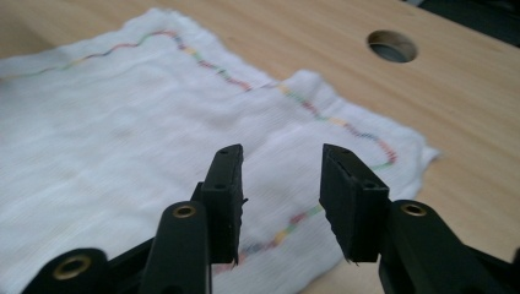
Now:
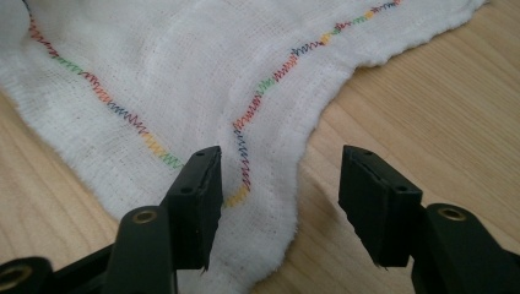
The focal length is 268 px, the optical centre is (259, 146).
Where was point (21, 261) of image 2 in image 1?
on the gripper
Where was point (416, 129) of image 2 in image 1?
out of view
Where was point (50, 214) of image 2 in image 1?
out of view
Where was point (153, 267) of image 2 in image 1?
on the gripper
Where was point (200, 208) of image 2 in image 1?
on the gripper
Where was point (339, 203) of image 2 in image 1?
on the gripper
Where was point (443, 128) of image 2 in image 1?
out of view
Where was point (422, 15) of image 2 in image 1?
hidden
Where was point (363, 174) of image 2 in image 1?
on the gripper
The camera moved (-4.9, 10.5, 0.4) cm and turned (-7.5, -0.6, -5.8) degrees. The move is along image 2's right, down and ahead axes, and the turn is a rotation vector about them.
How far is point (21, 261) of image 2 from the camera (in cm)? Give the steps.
Match in image 1: it moves with the camera, so can't triangulate
Depth by eye: about 5.3 cm
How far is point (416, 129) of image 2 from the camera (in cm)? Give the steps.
Match in image 1: out of view, so can't triangulate
Depth by eye: about 13.3 cm
